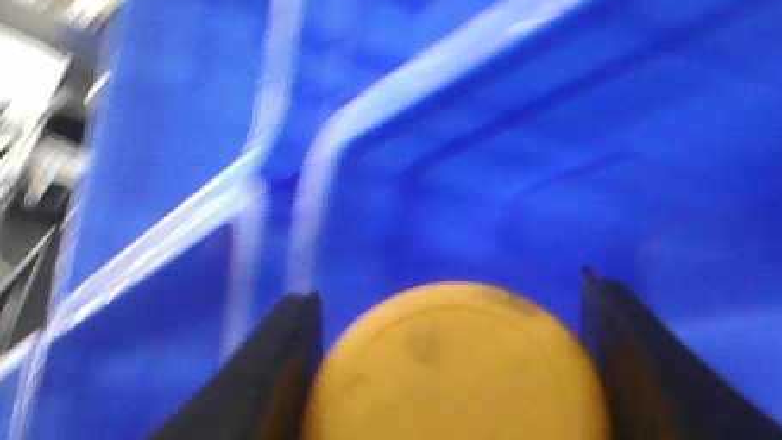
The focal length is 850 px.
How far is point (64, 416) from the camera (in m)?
0.66
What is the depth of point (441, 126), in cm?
28.1
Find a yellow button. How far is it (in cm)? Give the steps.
Position in the image: (458, 423)
Edge pixels: (306, 417), (606, 417)
Span in pixels = 606 - 306 = 300 px
True span ≈ 3.5 cm
Distance = focal length · true span / span in pixels = 850 · 3.5 / 300 = 9.9 cm
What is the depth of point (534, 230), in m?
0.34
